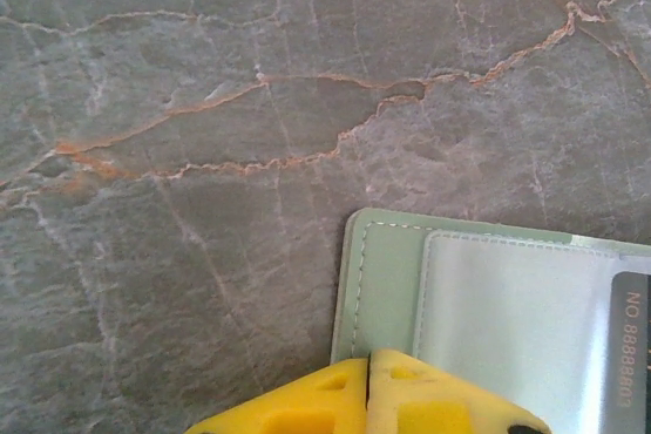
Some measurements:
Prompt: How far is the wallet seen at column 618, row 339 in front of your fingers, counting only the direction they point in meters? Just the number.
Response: 0.015

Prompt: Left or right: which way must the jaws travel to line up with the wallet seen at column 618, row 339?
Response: right

